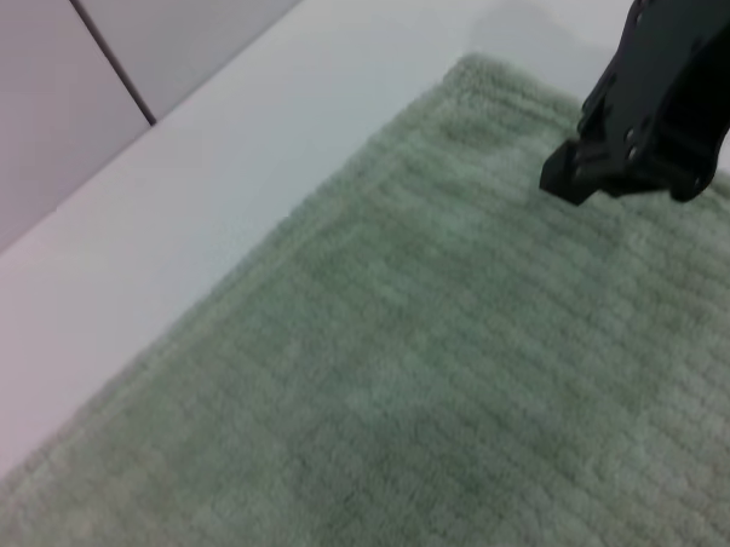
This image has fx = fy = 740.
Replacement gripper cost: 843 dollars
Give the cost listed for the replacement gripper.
The replacement gripper costs 843 dollars.
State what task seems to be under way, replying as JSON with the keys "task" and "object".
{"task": "handling a cloth, possibly to fold or spread it", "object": "green towel"}
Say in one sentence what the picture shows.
The picture shows a close view of a green ribbed towel lying on a white surface, with a dark gripper above it.
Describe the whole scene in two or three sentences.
A soft, ribbed green cloth that looks like a towel is spread over a smooth white surface. A dark gripper part reaches in from the upper right, above the cloth. At the upper left, a pale panel-like area is crossed by a thin dark line.
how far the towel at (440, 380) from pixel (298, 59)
21.7 cm
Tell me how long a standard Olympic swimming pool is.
A standard Olympic swimming pool is 50 metres long.
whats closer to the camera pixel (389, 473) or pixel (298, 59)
pixel (389, 473)
